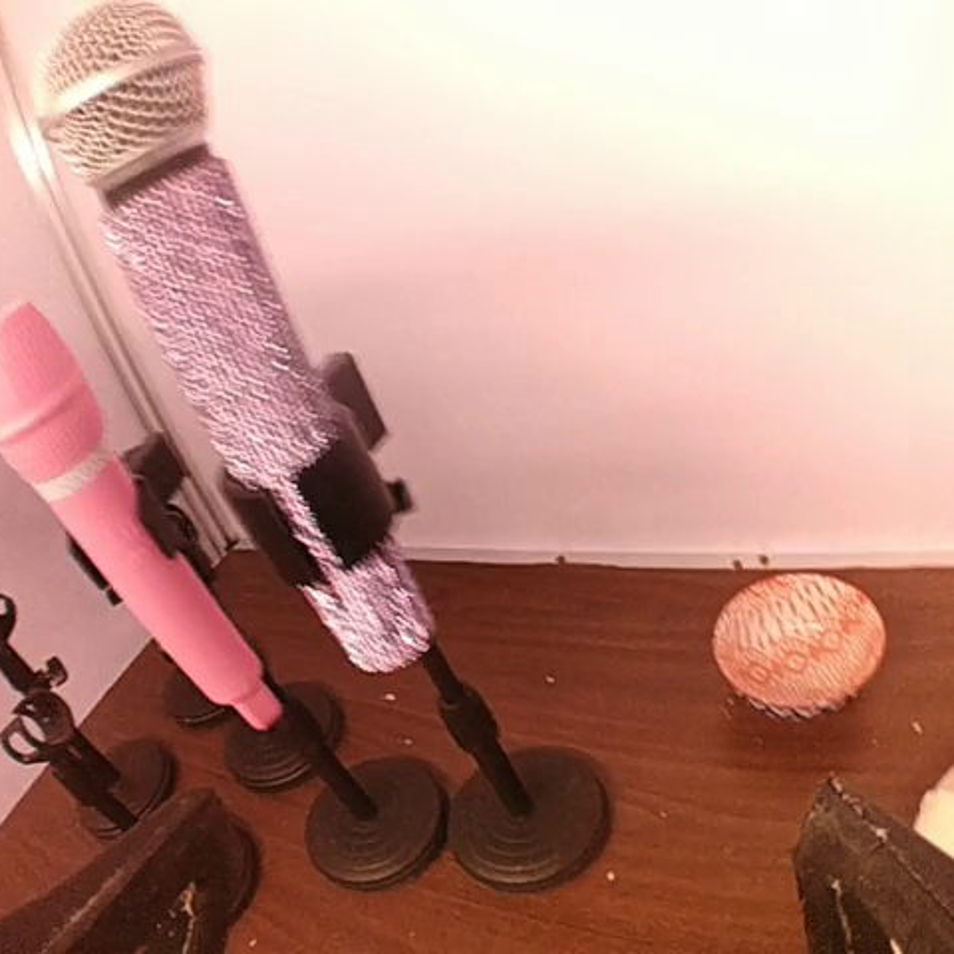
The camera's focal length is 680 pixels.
Your fingertips get to the microphone at (28, 396) if you move the hand 166 millimeters left, 34 millimeters up and 123 millimeters forward.
The patterned bowl at (797, 646) lies roughly 422 millimeters from the fingertips.
